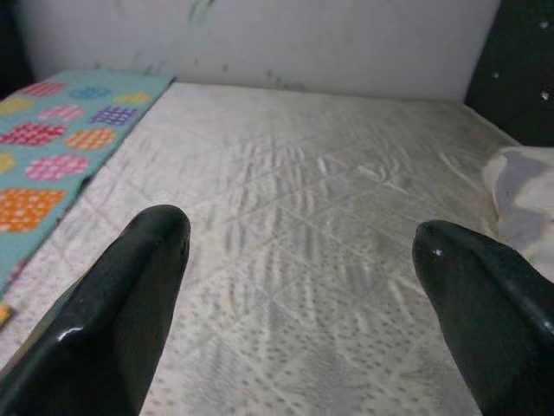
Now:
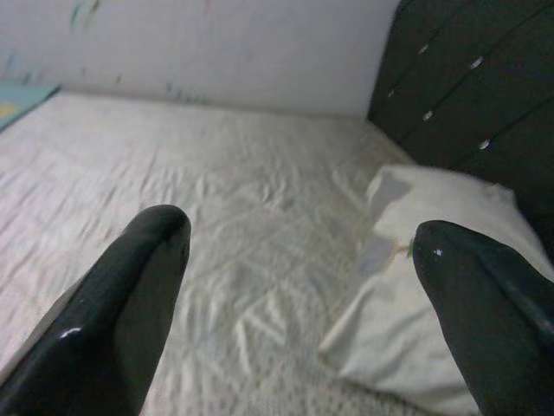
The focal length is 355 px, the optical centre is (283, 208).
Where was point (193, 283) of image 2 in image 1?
[343, 247]
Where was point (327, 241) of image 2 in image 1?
[452, 217]
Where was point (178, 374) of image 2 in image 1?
[354, 319]
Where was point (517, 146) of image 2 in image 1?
out of view
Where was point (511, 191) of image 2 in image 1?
out of view
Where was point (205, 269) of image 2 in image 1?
[349, 236]
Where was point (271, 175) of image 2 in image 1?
[383, 156]
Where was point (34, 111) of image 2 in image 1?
[161, 98]
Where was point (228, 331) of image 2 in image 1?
[384, 288]
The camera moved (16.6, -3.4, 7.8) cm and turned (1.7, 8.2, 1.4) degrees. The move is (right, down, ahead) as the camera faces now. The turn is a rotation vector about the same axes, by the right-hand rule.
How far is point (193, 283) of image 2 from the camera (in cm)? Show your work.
In image 1: (343, 247)
Lens distortion: small
Corrected for the turn = (343, 247) rotated by (-1.7, -8.2, -1.4) degrees = (293, 256)
Disparity in x = 293 - 193 = 100 px
Pixels from centre = 293 - 283 = 10 px
Depth = (focal length × move right - pixels from centre × move ahead) / disparity = (355 × 16.6 - 10 × 7.8) / 100 = (5893 - 78) / 100 = 5815 / 100 = 58.1 cm
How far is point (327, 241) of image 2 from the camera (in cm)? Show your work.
In image 1: (452, 217)
Lens distortion: small
Corrected for the turn = (452, 217) rotated by (-1.7, -8.2, -1.4) degrees = (394, 223)
Disparity in x = 394 - 327 = 67 px
Pixels from centre = 394 - 283 = 111 px
Depth = (focal length × move right - pixels from centre × move ahead) / disparity = (355 × 16.6 - 111 × 7.8) / 67 = (5893 - 865.8) / 67 = 5027.2 / 67 = 75.0 cm
